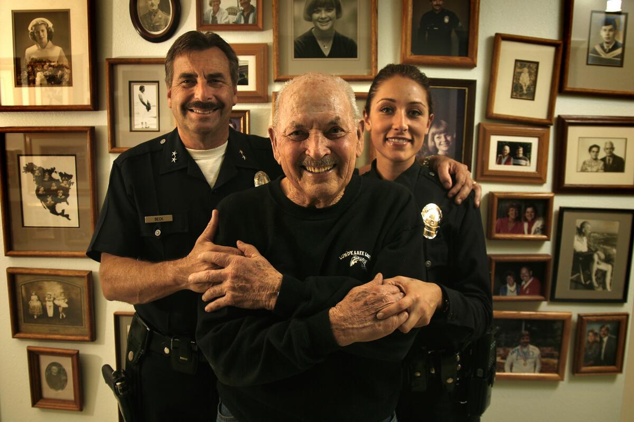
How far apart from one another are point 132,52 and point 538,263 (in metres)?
2.79

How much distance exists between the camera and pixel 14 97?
7.38 ft

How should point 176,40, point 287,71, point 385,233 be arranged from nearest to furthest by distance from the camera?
point 385,233, point 176,40, point 287,71

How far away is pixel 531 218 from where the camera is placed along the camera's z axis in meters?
2.22

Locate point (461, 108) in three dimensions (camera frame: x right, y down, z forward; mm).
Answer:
(855, -605, 2154)

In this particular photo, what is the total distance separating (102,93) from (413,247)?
2133mm

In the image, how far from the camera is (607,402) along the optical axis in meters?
2.39

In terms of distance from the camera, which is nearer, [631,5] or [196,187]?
[196,187]

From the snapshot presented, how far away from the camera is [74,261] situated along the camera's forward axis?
2.33 metres

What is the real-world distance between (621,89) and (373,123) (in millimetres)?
1802

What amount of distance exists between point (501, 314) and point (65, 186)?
2.82 metres

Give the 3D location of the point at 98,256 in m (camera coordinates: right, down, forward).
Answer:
(-0.95, 0.20, 1.58)

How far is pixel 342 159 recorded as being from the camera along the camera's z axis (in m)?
1.05

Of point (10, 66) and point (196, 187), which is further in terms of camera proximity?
point (10, 66)

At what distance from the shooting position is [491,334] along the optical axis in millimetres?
1558

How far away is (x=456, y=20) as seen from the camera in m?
2.10

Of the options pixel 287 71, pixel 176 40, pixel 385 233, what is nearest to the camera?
pixel 385 233

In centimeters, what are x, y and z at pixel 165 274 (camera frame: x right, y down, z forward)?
(-57, 24, 136)

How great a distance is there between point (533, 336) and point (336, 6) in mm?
2350

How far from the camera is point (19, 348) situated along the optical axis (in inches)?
95.7

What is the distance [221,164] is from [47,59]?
155 centimetres

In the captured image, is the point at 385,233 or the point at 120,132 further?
the point at 120,132

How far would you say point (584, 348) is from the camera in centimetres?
233
